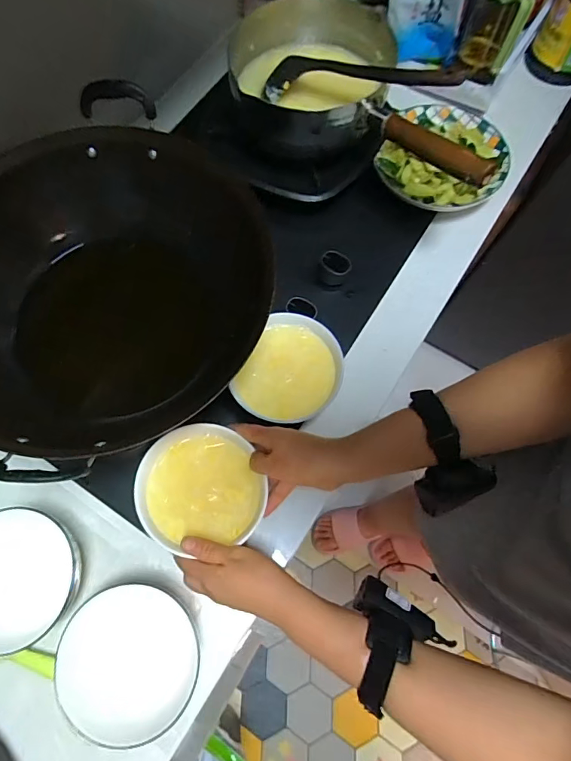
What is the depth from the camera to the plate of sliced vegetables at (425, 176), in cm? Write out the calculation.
Edge pixels: (374, 157), (511, 157)
Real size across the view ≈ 21.1 cm
Apparent size = 511 - 374 = 137 px
Focal length ≈ 440 px
Distance from the camera = focal length · real size / apparent size = 440 · 21.1 / 137 = 67.8 cm
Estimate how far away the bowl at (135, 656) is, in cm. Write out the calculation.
Edge pixels: (126, 584), (126, 749)
Real size across the view ≈ 17.8 cm
Apparent size = 749 - 584 = 165 px
Distance from the camera = focal length · real size / apparent size = 440 · 17.8 / 165 = 47.5 cm
